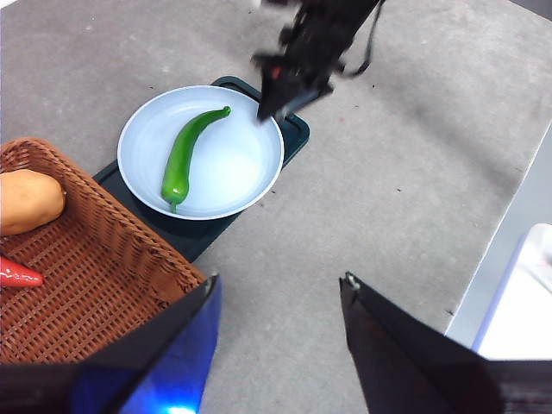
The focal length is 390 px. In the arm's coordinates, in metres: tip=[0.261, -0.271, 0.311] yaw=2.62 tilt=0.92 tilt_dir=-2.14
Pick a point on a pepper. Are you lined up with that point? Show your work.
Pepper: at (175, 187)
Where the gripper would land, going straight down: (265, 395)
Offset right in the picture ≈ -0.110 m
Offset up in the picture ≈ 0.215 m
Picture right, in the arm's axes = (cos(yaw), sin(yaw)) = (cos(2.62), sin(2.62)) = (-0.867, 0.498)
Picture up, in the arm's axes = (-sin(yaw), cos(yaw)) = (-0.498, -0.867)
Move = offset right * picture right + offset up * picture up = -0.110 * (-0.867, 0.498) + 0.215 * (-0.498, -0.867) = (-0.012, -0.241) m
Target = tip + move = (0.261, -0.271) + (-0.012, -0.241) = (0.249, -0.512) m
Distance to move = sqrt((-0.012)^2 + (-0.241)^2) = 0.241 m
Lined up (within 0.02 m)? 0.241 >= 0.02, so no
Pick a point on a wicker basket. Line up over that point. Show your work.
Wicker basket: at (112, 273)
Where the gripper would land, going straight down: (265, 395)
Offset right in the picture ≈ -0.165 m
Offset up in the picture ≈ 0.115 m
Picture right, in the arm's axes = (cos(yaw), sin(yaw)) = (cos(2.62), sin(2.62)) = (-0.867, 0.498)
Picture up, in the arm's axes = (-sin(yaw), cos(yaw)) = (-0.498, -0.867)
Move = offset right * picture right + offset up * picture up = -0.165 * (-0.867, 0.498) + 0.115 * (-0.498, -0.867) = (0.086, -0.182) m
Target = tip + move = (0.261, -0.271) + (0.086, -0.182) = (0.347, -0.453) m
Distance to move = sqrt(0.086^2 + (-0.182)^2) = 0.201 m
Already lined up (within 0.02 m)? 0.201 >= 0.02, so no
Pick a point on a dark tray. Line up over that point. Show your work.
Dark tray: at (191, 236)
Where the gripper would land, going straight down: (265, 395)
Offset right in the picture ≈ -0.090 m
Offset up in the picture ≈ 0.165 m
Picture right, in the arm's axes = (cos(yaw), sin(yaw)) = (cos(2.62), sin(2.62)) = (-0.867, 0.498)
Picture up, in the arm's axes = (-sin(yaw), cos(yaw)) = (-0.498, -0.867)
Move = offset right * picture right + offset up * picture up = -0.090 * (-0.867, 0.498) + 0.165 * (-0.498, -0.867) = (-0.004, -0.188) m
Target = tip + move = (0.261, -0.271) + (-0.004, -0.188) = (0.257, -0.459) m
Distance to move = sqrt((-0.004)^2 + (-0.188)^2) = 0.188 m
Already lined up (within 0.02 m)? 0.188 >= 0.02, so no
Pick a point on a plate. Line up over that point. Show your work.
Plate: at (238, 151)
Where the gripper would land, going straight down: (265, 395)
Offset right in the picture ≈ -0.042 m
Offset up in the picture ≈ 0.294 m
Picture right, in the arm's axes = (cos(yaw), sin(yaw)) = (cos(2.62), sin(2.62)) = (-0.867, 0.498)
Picture up, in the arm's axes = (-sin(yaw), cos(yaw)) = (-0.498, -0.867)
Move = offset right * picture right + offset up * picture up = -0.042 * (-0.867, 0.498) + 0.294 * (-0.498, -0.867) = (-0.110, -0.276) m
Target = tip + move = (0.261, -0.271) + (-0.110, -0.276) = (0.151, -0.547) m
Distance to move = sqrt((-0.110)^2 + (-0.276)^2) = 0.297 m
Already lined up (within 0.02 m)? 0.297 >= 0.02, so no
